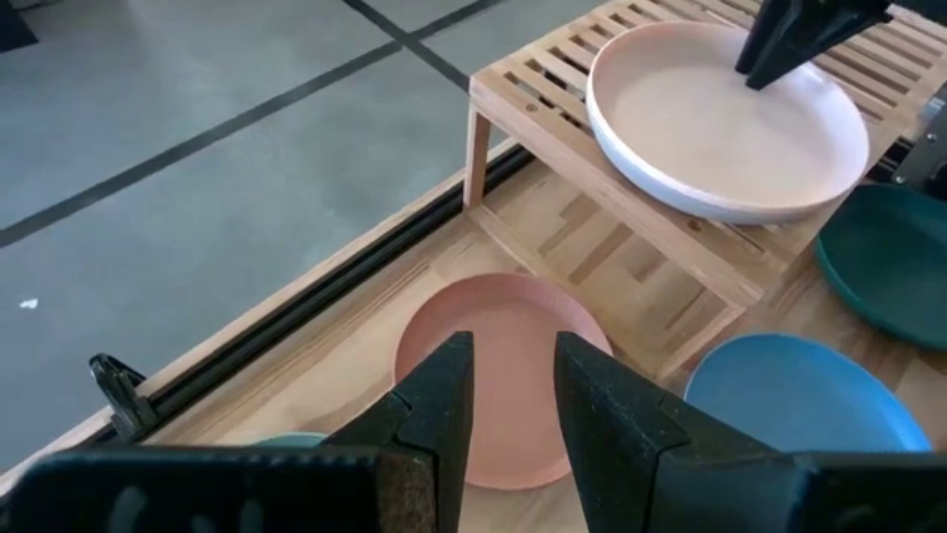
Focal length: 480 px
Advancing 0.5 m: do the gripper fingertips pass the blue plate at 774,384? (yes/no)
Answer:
Yes.
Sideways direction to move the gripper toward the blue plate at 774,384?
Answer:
Right.
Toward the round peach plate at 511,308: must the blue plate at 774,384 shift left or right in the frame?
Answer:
Left.
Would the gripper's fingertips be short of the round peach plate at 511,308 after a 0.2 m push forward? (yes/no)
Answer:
Yes.
